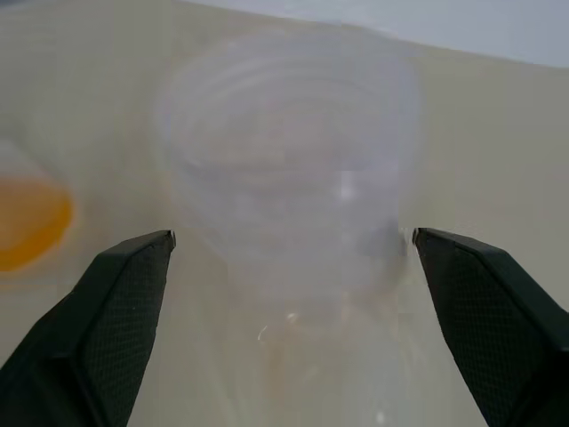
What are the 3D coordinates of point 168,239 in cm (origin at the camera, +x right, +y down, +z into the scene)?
(-3.1, 0.8, 9.9)

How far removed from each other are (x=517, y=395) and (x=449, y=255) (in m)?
0.03

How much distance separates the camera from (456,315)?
0.260 ft

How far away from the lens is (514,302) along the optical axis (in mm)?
61

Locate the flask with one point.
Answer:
(290, 179)

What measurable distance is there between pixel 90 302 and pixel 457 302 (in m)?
0.08

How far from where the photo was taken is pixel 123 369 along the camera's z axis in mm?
66

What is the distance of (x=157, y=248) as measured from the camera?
89mm

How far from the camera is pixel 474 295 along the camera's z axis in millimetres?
72

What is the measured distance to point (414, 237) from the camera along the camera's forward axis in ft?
0.35

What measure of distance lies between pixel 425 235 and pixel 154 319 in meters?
0.07

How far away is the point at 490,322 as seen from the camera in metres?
0.07

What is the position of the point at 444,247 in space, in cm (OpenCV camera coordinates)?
(4.0, 0.8, 8.5)

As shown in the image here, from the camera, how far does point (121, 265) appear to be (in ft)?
0.22
